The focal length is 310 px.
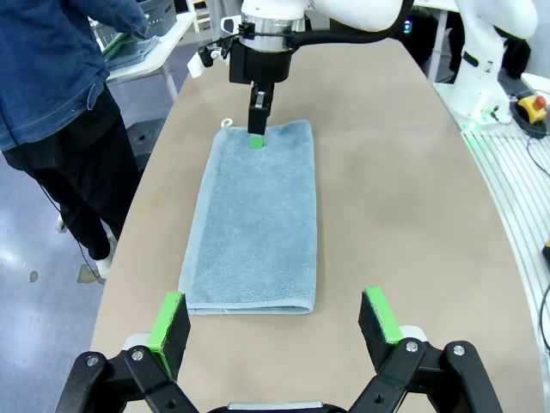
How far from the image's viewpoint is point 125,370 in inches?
3.43

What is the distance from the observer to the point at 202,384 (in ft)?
1.025

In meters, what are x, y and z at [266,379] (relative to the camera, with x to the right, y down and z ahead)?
(-0.008, 0.184, 0.312)

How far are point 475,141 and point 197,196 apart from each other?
0.710 m

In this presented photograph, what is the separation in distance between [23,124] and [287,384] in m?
0.708

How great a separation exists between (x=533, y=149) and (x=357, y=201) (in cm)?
68.7

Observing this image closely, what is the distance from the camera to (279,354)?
1.075ft

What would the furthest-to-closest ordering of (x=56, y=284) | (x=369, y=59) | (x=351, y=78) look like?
(x=56, y=284)
(x=369, y=59)
(x=351, y=78)

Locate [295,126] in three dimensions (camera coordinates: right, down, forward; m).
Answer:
(0.038, -0.156, 0.550)

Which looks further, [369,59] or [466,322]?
[369,59]

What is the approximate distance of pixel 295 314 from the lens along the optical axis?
0.356 m

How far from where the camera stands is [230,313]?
1.194 feet

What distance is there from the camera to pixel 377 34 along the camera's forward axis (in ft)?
1.206

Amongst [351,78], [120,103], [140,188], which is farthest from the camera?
[120,103]

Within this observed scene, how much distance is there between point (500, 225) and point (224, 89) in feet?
2.039

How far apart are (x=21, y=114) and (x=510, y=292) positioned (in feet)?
3.071

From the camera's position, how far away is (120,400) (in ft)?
0.289

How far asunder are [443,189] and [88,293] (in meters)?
1.601

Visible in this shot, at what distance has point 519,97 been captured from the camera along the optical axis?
2.463 ft

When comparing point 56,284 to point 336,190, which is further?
point 56,284

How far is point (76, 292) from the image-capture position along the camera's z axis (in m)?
1.377

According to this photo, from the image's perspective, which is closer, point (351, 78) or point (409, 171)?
point (409, 171)

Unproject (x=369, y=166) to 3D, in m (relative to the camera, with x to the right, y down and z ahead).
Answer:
(0.155, -0.074, 0.484)
